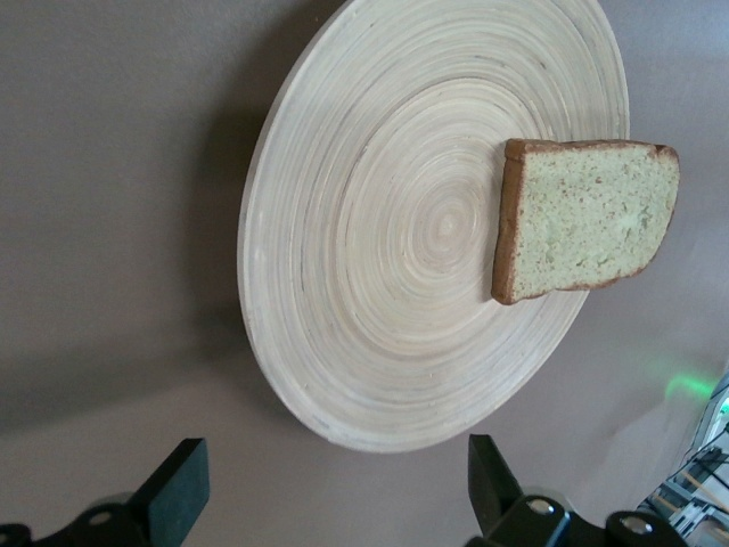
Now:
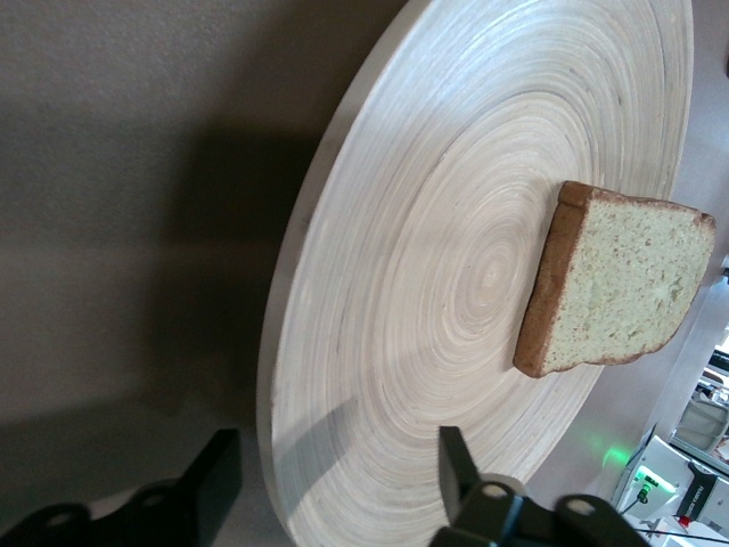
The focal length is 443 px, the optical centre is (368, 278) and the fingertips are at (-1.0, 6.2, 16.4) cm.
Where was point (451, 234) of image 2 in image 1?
[394, 199]
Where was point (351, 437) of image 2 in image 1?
[331, 349]
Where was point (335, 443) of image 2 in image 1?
[316, 351]
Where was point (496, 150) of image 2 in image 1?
[422, 130]
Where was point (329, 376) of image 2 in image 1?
[299, 306]
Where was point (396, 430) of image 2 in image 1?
[377, 347]
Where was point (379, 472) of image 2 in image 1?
[364, 375]
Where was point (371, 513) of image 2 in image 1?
[360, 403]
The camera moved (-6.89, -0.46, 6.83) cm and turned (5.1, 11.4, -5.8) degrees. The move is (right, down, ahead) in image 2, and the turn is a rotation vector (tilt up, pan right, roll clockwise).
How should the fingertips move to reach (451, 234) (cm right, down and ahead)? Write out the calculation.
Match in image 1: (394, 199)
Lens distortion: small
Without the rotation = (394, 199) rotated by (-5.1, -11.4, 5.8) degrees = (312, 237)
Shift in x = 312 − 451 = -139 px
Pixels from centre = 312 − 368 = -56 px
Depth = (focal length × move right − pixels from centre × move ahead) ÷ shift = (443 × (-6.89) − (-56) × 6.83) ÷ (-139) = (-3052.27 − (-382.48)) ÷ (-139) = -2669.79 ÷ (-139) = 19.2 cm
Right of the camera = (x − centre x) × depth ÷ focal length = (451 − 368) × 19.2 ÷ 443 = 3.6 cm
Down from the camera = (y − centre y) × depth ÷ focal length = (234 − 278) × 19.2 ÷ 443 = -1.9 cm
Offset = (right, down, depth) − fingertips = (3.6, -1.9, 19.2) − (-1.0, 6.2, 16.4) = (4.6, -8.1, 2.8) cm
Between the fingers? no
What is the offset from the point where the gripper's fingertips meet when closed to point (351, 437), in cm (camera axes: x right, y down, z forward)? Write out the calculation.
Match in image 1: (331, 349)
Lens distortion: small
Without the rotation = (331, 349) rotated by (-5.1, -11.4, 5.8) degrees = (228, 385)
Shift in x = 228 − 351 = -123 px
Pixels from centre = 228 − 368 = -140 px
Depth = (focal length × move right − pixels from centre × move ahead) ÷ shift = (443 × (-6.89) − (-140) × 6.83) ÷ (-123) = (-3052.27 − (-956.2)) ÷ (-123) = -2096.07 ÷ (-123) = 17.0 cm
Right of the camera = (x − centre x) × depth ÷ focal length = (351 − 368) × 17.0 ÷ 443 = -0.7 cm
Down from the camera = (y − centre y) × depth ÷ focal length = (437 − 278) × 17.0 ÷ 443 = 6.1 cm
Offset = (right, down, depth) − fingertips = (-0.7, 6.1, 17.0) − (-1.0, 6.2, 16.4) = (0.3, -0.1, 0.6) cm
Between the fingers? maybe
